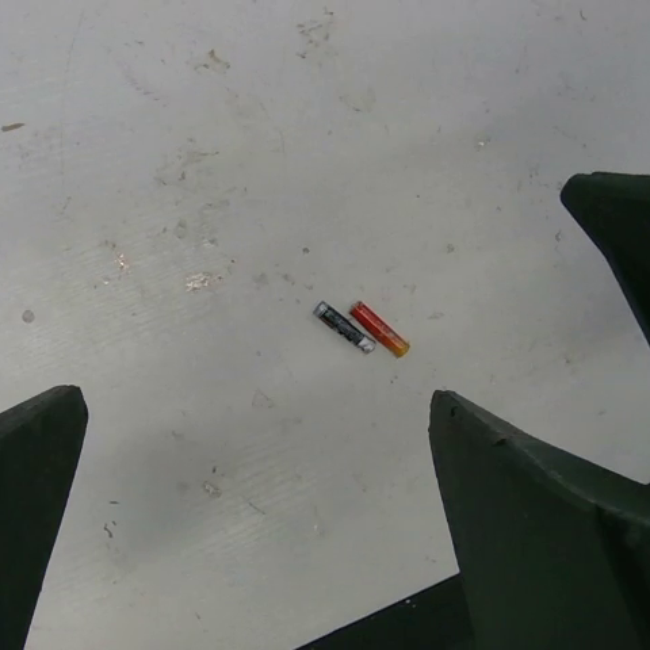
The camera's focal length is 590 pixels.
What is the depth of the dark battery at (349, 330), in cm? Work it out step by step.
True size ≈ 4.4 cm
Edges: (316, 306), (374, 348)
Apparent size = √((374 − 316)² + (348 − 306)²) = 72 px
Depth = focal length × true size ÷ apparent size = 590 × 4.4 ÷ 72 = 36.1 cm
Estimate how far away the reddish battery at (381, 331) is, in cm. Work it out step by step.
True size ≈ 4.2 cm
Edges: (354, 306), (405, 353)
Apparent size = √((405 − 354)² + (353 − 306)²) = 69 px
Depth = focal length × true size ÷ apparent size = 590 × 4.2 ÷ 69 = 35.9 cm
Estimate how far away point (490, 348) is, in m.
0.376
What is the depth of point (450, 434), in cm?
13.1
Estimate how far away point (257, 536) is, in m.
0.348
